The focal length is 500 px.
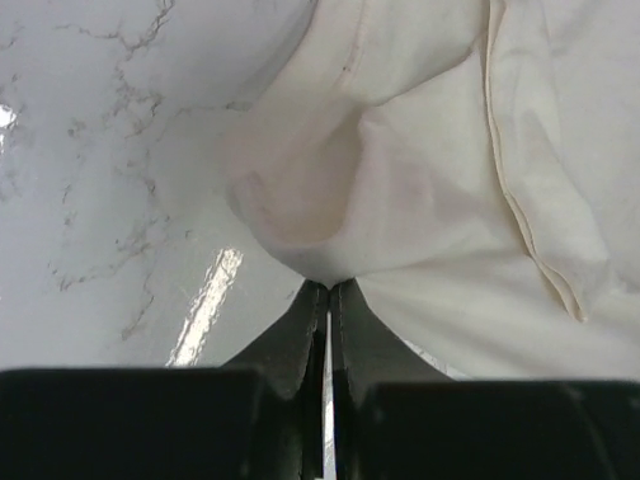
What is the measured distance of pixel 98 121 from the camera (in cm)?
18.8

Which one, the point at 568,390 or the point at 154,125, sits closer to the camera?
the point at 568,390

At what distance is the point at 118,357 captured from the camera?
20.6cm

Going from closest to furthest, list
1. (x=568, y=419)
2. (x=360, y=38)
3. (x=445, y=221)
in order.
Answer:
(x=568, y=419) → (x=360, y=38) → (x=445, y=221)

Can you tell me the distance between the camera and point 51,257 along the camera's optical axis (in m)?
0.189

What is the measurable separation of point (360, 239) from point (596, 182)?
188 mm

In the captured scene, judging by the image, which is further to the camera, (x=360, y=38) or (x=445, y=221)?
(x=445, y=221)

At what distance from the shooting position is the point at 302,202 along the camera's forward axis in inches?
8.63

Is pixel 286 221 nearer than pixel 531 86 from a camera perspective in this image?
Yes

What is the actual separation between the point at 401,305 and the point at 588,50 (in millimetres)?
197

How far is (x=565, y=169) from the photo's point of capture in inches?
11.59

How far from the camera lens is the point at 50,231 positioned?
0.614 ft

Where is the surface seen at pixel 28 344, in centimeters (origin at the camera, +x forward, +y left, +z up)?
(19.1, 11.0, -3.9)

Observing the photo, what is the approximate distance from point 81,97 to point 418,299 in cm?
17.8

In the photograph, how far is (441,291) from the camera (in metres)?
0.261

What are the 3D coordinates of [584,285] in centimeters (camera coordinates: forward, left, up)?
(29.1, -15.8, -2.7)

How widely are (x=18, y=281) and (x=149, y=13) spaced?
112mm

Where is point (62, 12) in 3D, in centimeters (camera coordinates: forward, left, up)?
(17.6, 9.2, 8.2)

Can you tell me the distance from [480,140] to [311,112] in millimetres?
94

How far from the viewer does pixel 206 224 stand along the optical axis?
21.2 centimetres

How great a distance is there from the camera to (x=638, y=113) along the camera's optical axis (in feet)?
1.064

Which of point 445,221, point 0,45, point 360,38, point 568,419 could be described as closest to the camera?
point 568,419

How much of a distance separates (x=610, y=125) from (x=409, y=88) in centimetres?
16.2
